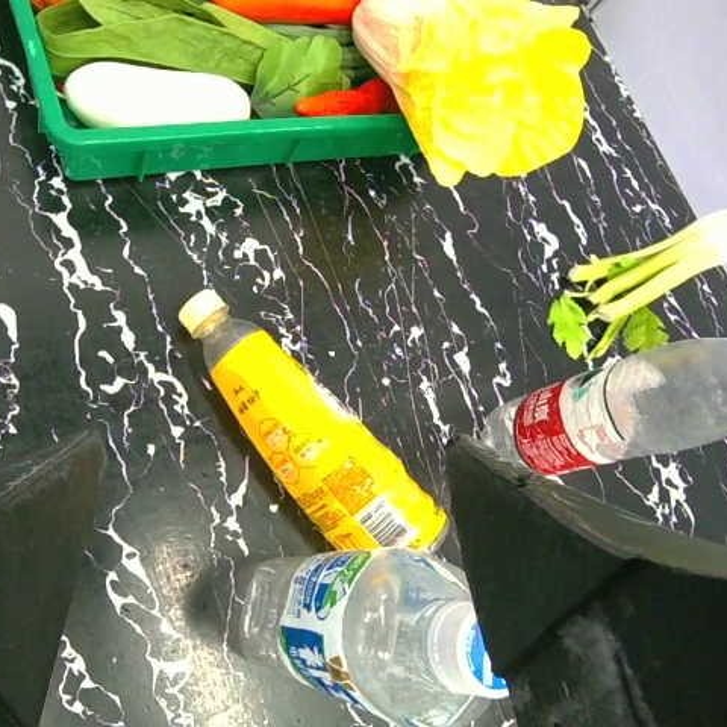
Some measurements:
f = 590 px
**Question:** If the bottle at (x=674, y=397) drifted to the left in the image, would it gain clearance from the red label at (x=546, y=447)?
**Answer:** no

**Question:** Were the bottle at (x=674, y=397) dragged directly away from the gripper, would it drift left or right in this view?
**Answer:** right

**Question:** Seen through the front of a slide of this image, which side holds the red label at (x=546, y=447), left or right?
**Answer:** right

